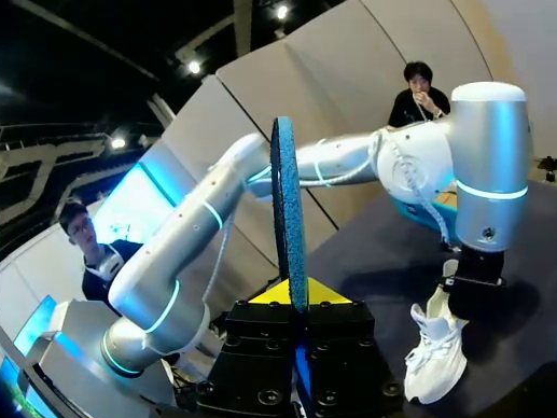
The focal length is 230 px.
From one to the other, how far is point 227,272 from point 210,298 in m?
0.425

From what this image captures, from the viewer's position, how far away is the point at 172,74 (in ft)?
13.793

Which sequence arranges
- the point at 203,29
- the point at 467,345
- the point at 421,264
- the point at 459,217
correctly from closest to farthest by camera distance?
the point at 459,217 → the point at 467,345 → the point at 421,264 → the point at 203,29

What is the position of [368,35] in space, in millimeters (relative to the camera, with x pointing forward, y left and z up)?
(1413, -743, 1499)

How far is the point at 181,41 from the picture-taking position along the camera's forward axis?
343.4cm

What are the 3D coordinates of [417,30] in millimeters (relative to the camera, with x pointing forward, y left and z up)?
(1225, -1165, 1546)

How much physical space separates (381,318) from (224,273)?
1.932 m

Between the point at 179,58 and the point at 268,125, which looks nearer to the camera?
the point at 268,125

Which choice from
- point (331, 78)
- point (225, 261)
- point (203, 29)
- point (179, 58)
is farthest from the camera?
point (179, 58)

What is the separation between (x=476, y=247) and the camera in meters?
0.187

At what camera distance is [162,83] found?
4.237 metres

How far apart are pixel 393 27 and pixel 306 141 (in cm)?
134.7

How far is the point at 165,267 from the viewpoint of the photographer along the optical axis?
0.335 m

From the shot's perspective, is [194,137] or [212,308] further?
[212,308]

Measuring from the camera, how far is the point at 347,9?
51.90 inches

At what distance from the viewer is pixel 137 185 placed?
5.558ft

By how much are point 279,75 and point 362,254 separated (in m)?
1.492

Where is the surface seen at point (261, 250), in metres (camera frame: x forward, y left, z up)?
(2.254, 0.176, -0.416)

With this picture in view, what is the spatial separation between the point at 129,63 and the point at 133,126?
5.807 ft

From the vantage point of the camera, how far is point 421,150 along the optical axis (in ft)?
0.661

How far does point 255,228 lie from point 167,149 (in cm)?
110.0

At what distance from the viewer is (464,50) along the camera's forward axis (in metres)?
1.126
